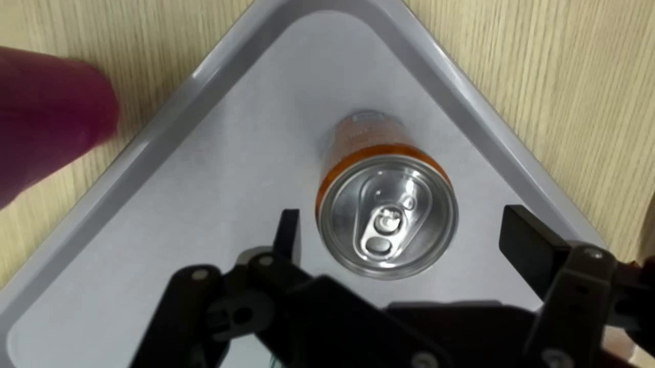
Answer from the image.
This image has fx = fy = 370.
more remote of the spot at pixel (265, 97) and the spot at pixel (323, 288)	the spot at pixel (265, 97)
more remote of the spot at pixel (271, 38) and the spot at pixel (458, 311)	the spot at pixel (271, 38)
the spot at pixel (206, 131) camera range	24 cm
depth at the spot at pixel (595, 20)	22 cm
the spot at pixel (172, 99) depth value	22 cm
